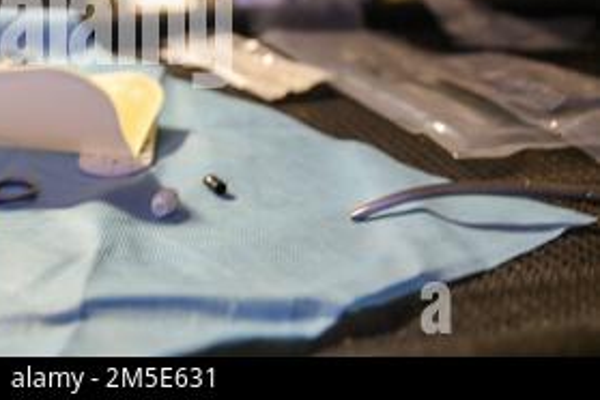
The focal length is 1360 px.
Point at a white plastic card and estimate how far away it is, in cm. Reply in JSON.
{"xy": [46, 112], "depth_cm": 84.0}
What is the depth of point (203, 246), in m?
0.75
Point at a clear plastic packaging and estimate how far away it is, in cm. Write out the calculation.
Location: (424, 91)
Opposite edges: (274, 31), (588, 138)
Size in pixels = sqrt((588 - 274)^2 + (138 - 31)^2) = 332 px
True size ≈ 23.8 cm
Depth = focal length * true size / size in pixels = 1360 * 23.8 / 332 = 97.5 cm
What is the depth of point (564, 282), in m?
0.72
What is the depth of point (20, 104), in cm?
84.0
